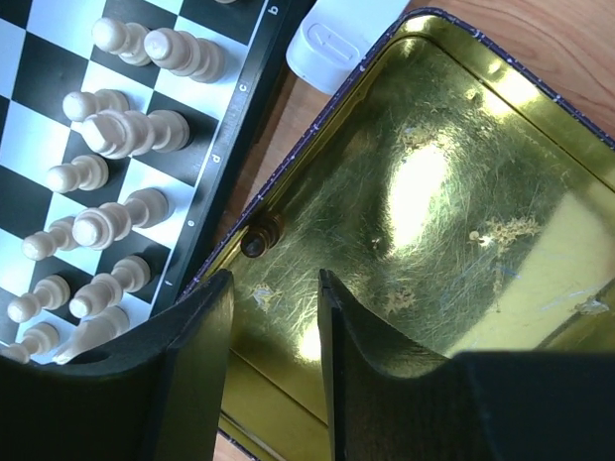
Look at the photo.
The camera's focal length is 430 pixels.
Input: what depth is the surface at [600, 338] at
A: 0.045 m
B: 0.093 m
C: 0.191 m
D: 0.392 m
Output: C: 0.191 m
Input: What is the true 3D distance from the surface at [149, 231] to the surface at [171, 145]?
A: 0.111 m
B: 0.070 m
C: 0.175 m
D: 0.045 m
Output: D: 0.045 m
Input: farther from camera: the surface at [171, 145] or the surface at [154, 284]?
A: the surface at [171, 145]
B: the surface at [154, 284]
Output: B: the surface at [154, 284]
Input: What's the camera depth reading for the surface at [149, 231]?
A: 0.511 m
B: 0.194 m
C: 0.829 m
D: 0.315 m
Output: B: 0.194 m
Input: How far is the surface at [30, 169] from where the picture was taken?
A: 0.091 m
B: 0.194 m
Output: B: 0.194 m
